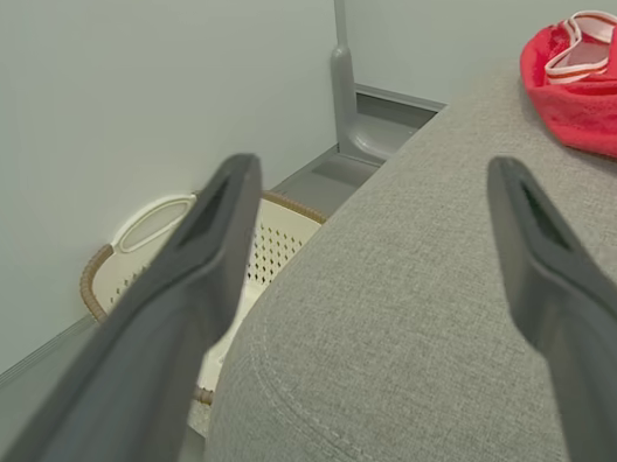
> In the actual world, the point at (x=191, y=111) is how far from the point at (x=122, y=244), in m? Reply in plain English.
It's about 0.171 m.
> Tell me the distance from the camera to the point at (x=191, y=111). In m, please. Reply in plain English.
Approximately 0.682 m.
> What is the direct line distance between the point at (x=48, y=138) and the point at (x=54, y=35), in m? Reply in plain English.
Around 0.099 m.
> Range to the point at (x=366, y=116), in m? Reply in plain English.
It's about 1.158 m away.
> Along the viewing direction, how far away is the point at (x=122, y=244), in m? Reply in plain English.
Roughly 0.669 m from the viewpoint.
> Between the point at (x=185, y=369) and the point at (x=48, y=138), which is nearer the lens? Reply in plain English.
Going with the point at (x=185, y=369).
